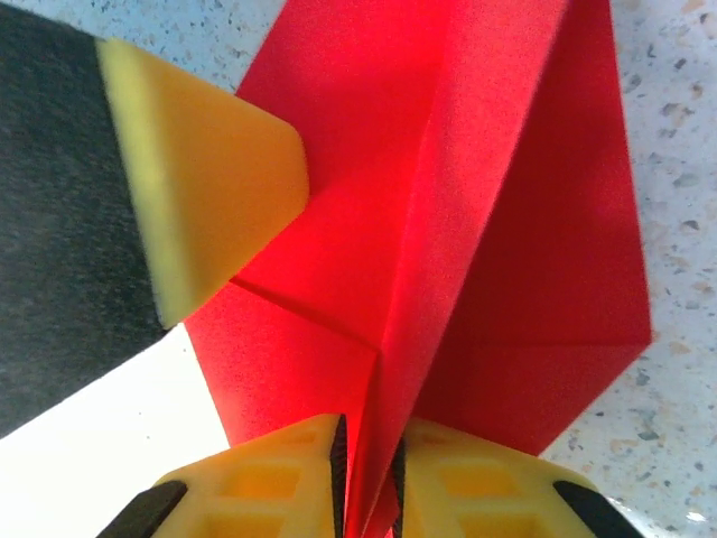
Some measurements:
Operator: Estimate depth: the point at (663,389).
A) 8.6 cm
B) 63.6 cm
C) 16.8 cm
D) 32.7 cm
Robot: A
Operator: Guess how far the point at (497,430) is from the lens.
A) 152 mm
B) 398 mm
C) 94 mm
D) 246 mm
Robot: C
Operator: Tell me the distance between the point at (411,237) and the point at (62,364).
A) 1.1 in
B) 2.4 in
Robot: B
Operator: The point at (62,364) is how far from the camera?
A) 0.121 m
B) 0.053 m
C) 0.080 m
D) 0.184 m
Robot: B
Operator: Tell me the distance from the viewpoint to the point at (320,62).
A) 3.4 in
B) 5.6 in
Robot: A
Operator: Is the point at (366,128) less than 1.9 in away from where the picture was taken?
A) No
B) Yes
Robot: A
